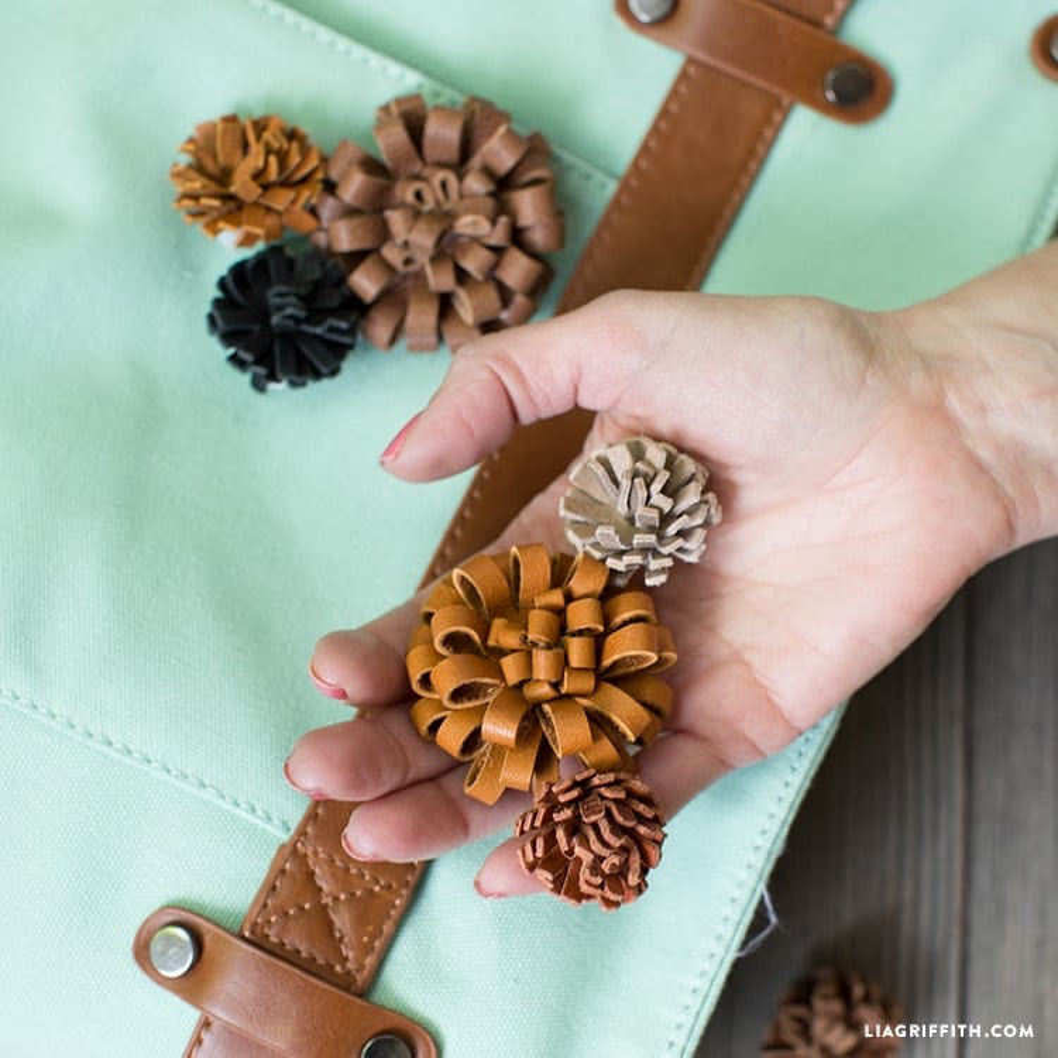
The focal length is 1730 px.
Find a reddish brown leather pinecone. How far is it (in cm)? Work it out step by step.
Location: (593, 838)
Edge pixels: (518, 854), (663, 821)
Size in pixels = sqrt((663 - 518)^2 + (854 - 821)^2) = 149 px
Real size: about 3.1 cm
Depth = focal length * real size / size in pixels = 1730 * 3.1 / 149 = 36.0 cm
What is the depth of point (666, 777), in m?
0.403
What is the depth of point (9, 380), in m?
0.420
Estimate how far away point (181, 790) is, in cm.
40.8
